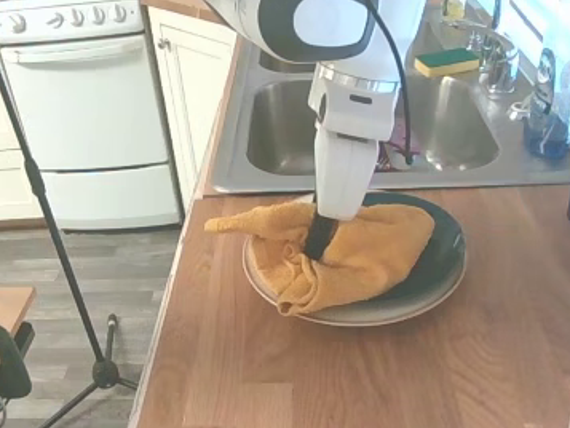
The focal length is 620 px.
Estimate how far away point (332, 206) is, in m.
0.576
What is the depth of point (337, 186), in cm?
56.9
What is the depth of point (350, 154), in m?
0.562
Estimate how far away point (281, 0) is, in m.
0.513
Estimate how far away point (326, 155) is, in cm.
56.4
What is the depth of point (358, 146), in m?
0.565
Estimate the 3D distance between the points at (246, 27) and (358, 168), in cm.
16.4
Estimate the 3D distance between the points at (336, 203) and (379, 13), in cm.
17.4
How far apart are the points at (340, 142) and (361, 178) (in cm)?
3.7
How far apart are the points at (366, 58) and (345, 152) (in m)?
0.092
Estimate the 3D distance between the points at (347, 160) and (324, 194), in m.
0.037
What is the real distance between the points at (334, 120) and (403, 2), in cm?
12.2
